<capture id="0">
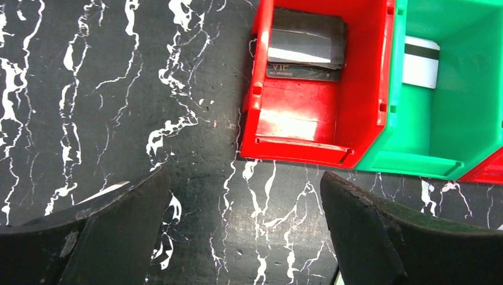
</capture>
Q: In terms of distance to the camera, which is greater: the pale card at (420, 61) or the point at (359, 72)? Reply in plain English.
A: I'd go with the pale card at (420, 61).
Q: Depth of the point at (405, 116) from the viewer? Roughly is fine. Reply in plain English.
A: Estimated at 31 cm.
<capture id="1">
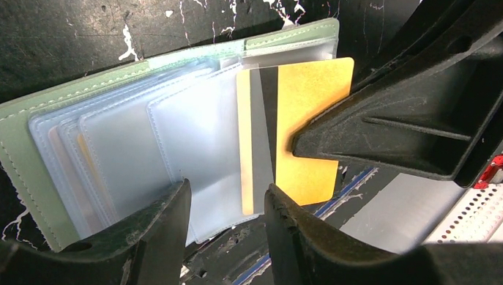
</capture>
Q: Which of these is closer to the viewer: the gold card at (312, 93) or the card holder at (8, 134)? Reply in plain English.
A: The card holder, it seems.
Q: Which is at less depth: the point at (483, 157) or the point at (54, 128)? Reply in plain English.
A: It looks like the point at (54, 128) is nearer.
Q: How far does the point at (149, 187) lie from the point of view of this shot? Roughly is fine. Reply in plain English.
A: Around 13 cm.
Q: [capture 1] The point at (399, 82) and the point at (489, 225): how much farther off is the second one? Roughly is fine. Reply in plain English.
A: 53 cm.
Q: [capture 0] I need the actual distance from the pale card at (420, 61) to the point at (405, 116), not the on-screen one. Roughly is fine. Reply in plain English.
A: 7 cm or so.
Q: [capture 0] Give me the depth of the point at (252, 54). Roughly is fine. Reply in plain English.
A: About 29 cm.
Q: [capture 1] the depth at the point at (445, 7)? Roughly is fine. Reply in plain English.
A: Close to 15 cm.
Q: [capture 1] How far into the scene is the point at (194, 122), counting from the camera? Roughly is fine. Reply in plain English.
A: Around 14 cm.
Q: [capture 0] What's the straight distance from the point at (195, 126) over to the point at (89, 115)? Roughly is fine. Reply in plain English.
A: Best guess: 11 cm.
